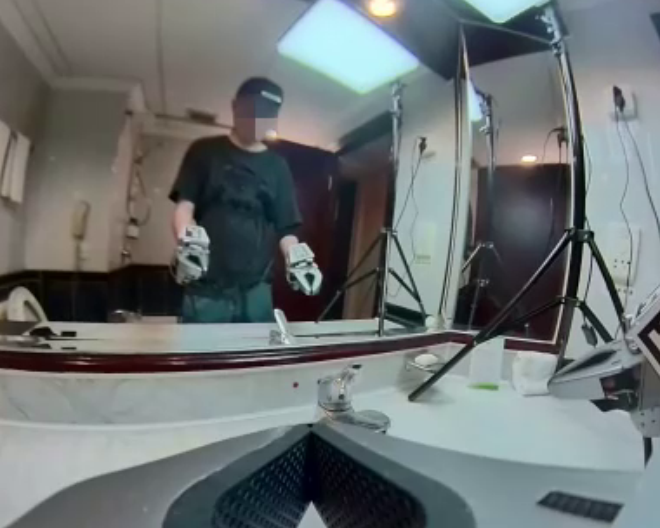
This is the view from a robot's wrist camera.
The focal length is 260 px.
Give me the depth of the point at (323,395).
0.384 m
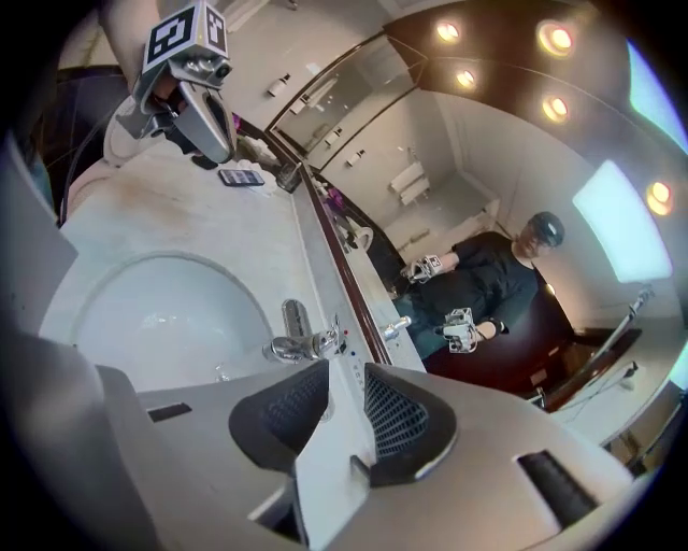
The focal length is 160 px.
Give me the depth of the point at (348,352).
0.354 m
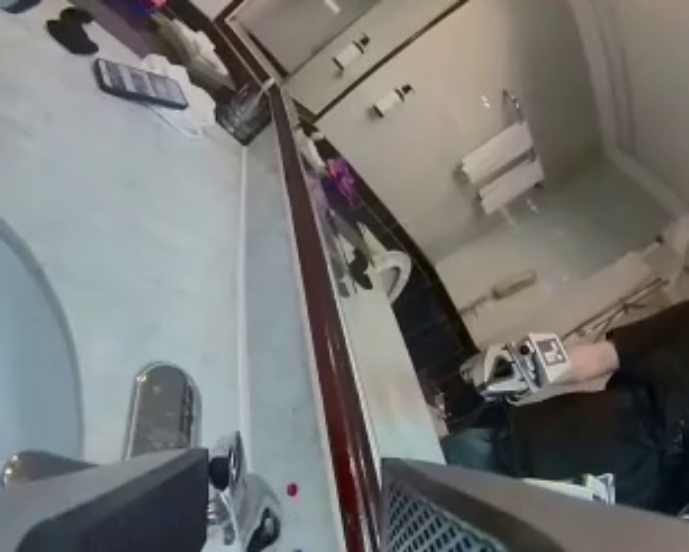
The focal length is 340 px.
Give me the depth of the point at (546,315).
1.533 m
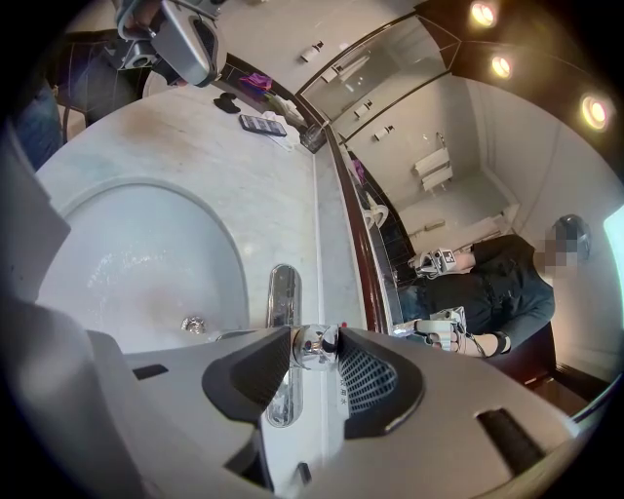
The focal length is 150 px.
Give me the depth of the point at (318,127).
0.615 m
